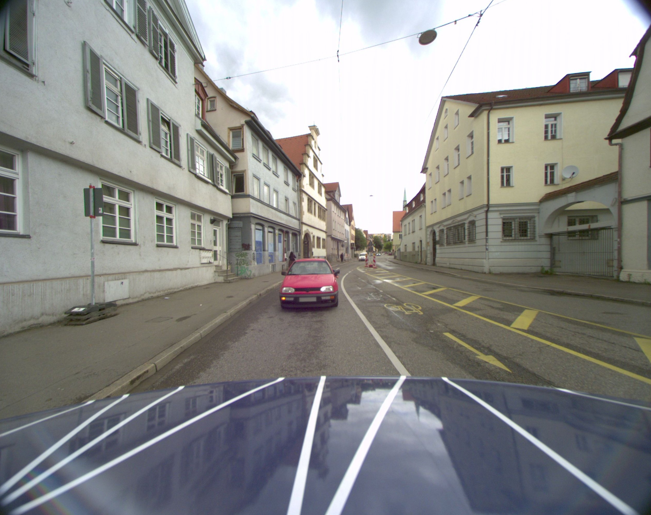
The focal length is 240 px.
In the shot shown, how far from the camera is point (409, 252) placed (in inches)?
1452

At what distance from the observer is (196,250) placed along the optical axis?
10.6 meters

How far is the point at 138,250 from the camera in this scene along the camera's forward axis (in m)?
7.32

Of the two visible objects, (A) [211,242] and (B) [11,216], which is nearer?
(B) [11,216]

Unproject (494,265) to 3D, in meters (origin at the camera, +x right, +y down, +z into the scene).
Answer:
(10.99, 0.54, 15.50)

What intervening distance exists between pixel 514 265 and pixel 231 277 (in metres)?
17.5

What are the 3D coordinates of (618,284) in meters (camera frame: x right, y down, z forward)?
(12.78, 1.20, 10.41)

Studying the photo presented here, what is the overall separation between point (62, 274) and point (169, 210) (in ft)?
14.5

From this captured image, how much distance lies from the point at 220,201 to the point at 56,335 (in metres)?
8.87

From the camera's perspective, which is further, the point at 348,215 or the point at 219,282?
the point at 348,215

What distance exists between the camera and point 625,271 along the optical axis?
10531 millimetres

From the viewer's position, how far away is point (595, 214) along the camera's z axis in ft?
48.9

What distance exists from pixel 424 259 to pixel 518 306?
2219cm

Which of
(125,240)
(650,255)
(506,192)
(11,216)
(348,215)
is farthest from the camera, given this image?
(348,215)

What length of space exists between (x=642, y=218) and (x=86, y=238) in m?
19.1

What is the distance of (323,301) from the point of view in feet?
21.3

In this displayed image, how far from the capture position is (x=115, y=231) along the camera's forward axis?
21.7 ft

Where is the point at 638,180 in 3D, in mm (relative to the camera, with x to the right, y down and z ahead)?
(13164, -3226, 10048)

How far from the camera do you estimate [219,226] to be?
1303cm

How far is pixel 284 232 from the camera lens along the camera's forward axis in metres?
19.7

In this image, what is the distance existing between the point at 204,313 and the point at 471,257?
18010mm

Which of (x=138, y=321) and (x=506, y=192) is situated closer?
(x=138, y=321)

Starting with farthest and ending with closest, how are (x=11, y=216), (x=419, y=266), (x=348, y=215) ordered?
(x=348, y=215) → (x=419, y=266) → (x=11, y=216)
